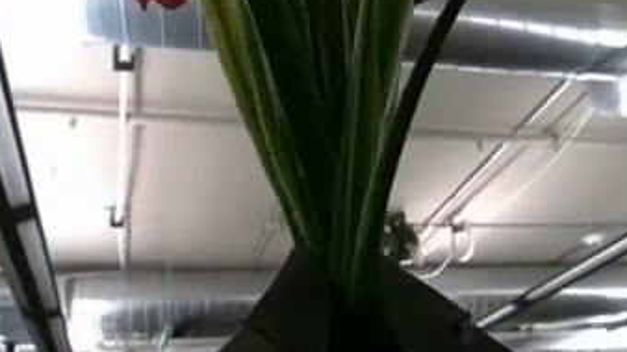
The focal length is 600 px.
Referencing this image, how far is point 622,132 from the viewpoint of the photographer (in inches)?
130.73

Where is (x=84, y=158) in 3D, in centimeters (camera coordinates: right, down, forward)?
(-112.7, -8.6, 290.2)

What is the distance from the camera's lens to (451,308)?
0.08m

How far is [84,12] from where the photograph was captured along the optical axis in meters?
1.76

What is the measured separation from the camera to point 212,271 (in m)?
4.07

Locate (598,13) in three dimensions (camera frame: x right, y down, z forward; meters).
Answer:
(1.007, -0.575, 2.175)

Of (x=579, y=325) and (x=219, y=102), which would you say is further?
(x=579, y=325)

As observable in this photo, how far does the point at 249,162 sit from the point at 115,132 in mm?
695

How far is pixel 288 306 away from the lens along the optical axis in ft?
0.26

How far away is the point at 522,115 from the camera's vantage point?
3.15 meters

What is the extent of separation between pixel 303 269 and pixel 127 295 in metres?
3.98

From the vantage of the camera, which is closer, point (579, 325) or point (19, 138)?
point (19, 138)

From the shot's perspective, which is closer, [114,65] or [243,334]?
[243,334]

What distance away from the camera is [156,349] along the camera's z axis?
165.50 inches

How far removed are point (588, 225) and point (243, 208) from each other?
2397 mm

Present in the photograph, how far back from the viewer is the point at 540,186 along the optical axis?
3.69 m

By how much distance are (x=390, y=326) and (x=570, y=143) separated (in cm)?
356.1

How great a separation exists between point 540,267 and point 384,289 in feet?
15.85

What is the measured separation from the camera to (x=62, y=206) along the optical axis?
126.84 inches

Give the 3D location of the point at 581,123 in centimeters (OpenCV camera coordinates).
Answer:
(140.8, -27.7, 323.0)

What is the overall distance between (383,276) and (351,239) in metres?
0.01

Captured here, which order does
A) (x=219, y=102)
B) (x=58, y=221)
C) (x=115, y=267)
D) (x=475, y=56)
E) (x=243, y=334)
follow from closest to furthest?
1. (x=243, y=334)
2. (x=475, y=56)
3. (x=219, y=102)
4. (x=58, y=221)
5. (x=115, y=267)

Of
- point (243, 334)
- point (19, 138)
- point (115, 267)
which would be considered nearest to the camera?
point (243, 334)
